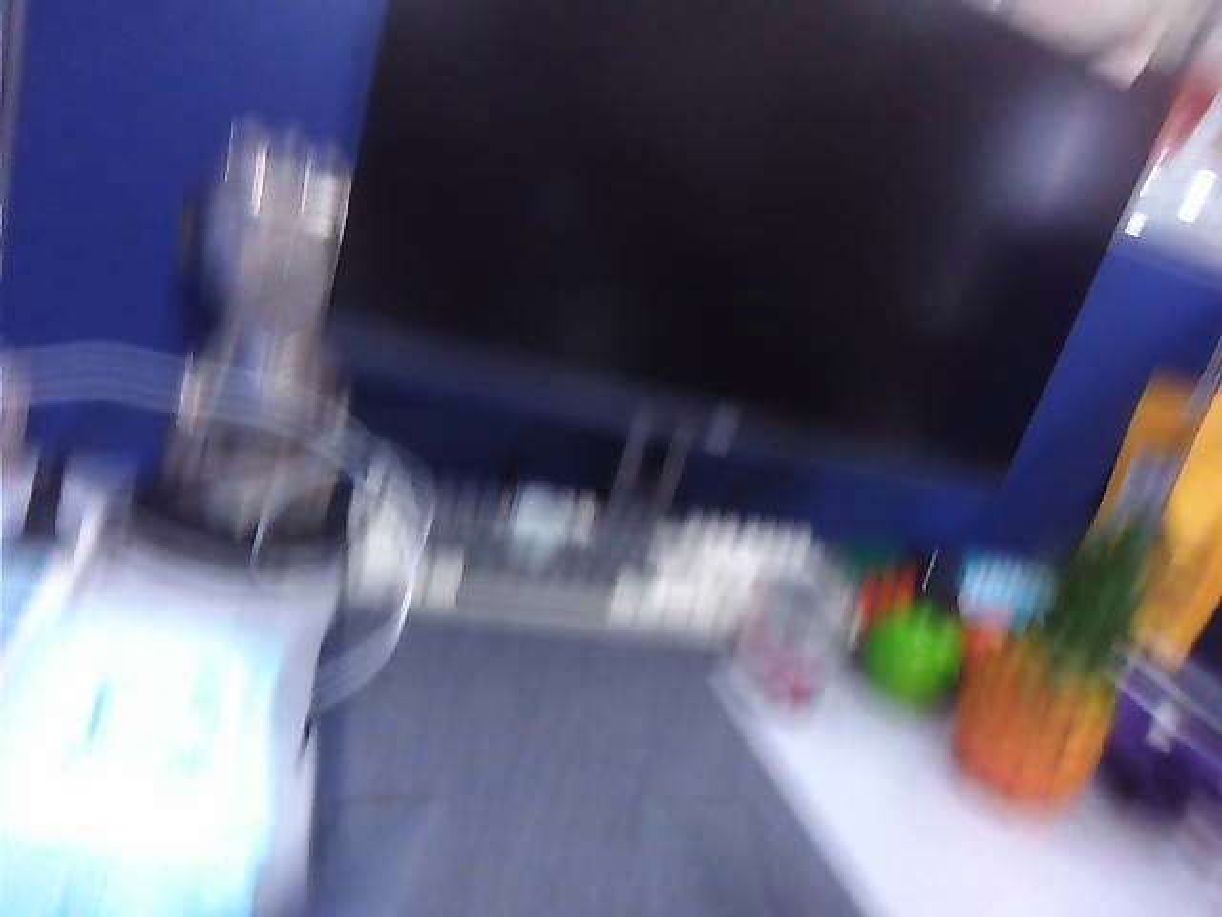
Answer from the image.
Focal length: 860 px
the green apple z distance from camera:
708 millimetres
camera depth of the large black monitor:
668 millimetres
